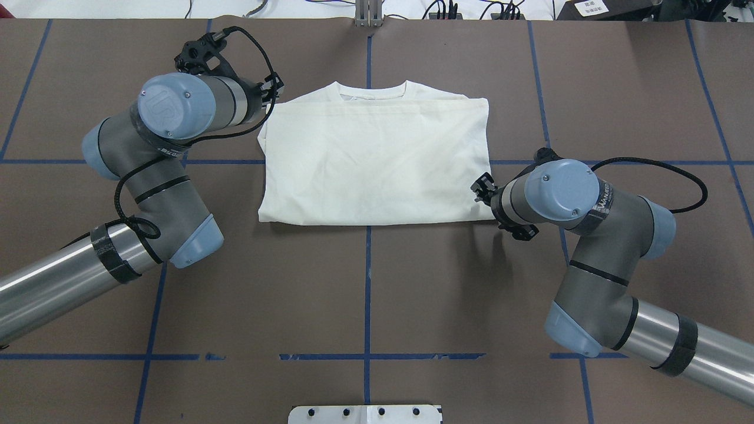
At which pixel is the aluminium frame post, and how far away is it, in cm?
(368, 13), 99.3 cm
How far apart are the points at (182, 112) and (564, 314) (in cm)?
54.1
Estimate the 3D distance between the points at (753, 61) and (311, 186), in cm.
112.1
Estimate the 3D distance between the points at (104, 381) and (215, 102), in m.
0.565
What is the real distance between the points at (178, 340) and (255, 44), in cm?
70.6
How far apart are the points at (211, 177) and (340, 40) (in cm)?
46.0
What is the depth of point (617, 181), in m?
0.893
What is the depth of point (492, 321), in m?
0.788
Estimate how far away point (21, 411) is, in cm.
71.0
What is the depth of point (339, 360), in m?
0.759
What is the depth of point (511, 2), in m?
1.145
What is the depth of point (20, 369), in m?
0.738
